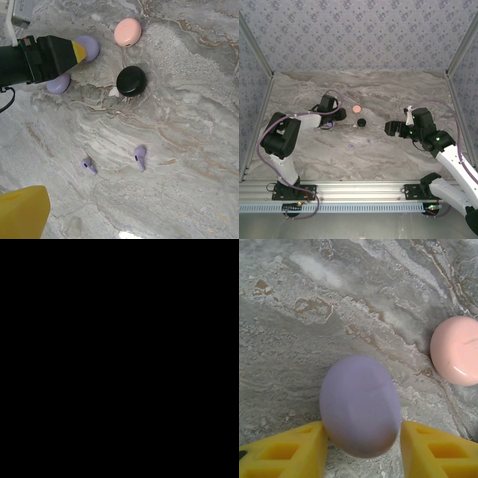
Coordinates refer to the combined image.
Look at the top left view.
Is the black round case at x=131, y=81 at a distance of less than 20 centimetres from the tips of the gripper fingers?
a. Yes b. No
b
